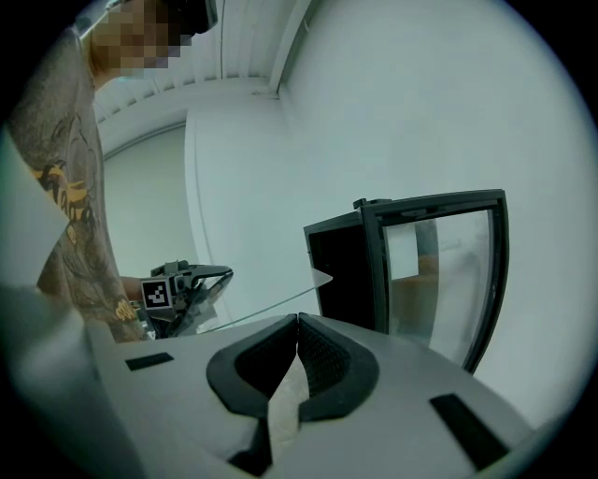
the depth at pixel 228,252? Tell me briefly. It's 103.1 cm away.
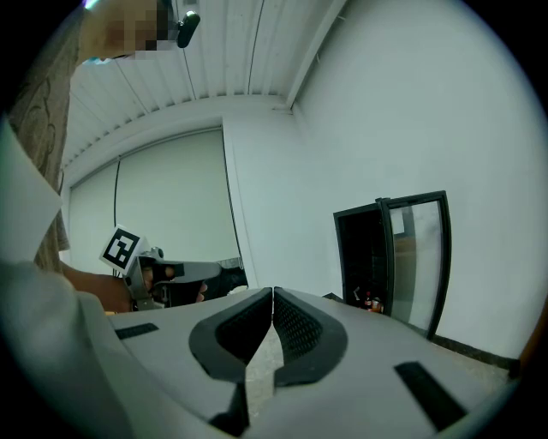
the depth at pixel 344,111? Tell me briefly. It's 90.0 cm away.
